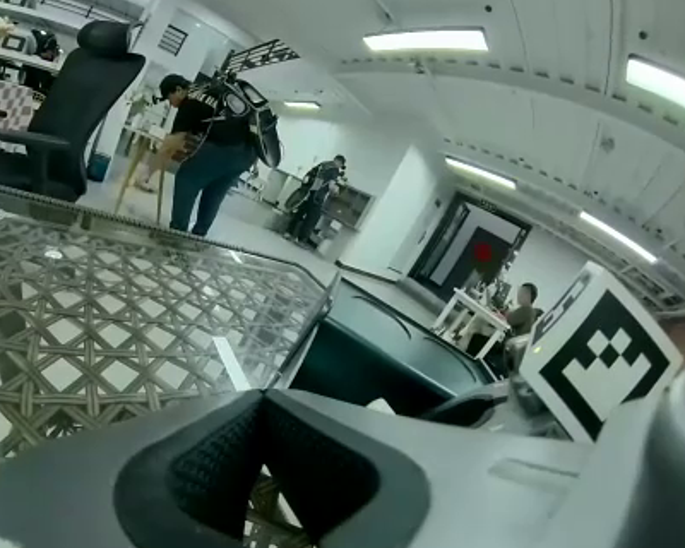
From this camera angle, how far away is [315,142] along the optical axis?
4.729m

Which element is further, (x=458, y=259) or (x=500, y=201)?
(x=458, y=259)

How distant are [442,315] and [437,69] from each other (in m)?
2.596

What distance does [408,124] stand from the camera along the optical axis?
13.082ft

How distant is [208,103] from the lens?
52.29 inches

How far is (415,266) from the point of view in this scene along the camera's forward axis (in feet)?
18.772

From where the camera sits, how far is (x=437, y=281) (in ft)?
18.426

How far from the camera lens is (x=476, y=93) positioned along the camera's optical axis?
2666mm

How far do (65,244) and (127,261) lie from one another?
78 mm

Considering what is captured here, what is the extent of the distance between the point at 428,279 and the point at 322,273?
9.993 ft

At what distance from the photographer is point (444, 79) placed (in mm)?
2489

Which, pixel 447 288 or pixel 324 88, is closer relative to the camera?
pixel 324 88

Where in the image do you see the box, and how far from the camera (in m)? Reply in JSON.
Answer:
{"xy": [384, 357], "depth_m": 0.233}

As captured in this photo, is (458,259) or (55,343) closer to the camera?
(55,343)

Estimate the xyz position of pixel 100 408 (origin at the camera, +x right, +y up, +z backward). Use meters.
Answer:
(-0.140, -0.087, -0.101)

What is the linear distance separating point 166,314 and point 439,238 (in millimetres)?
5765

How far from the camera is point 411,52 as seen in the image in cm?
249.5

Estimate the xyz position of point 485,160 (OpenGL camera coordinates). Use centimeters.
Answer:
(237.5, 177.1, -395.4)
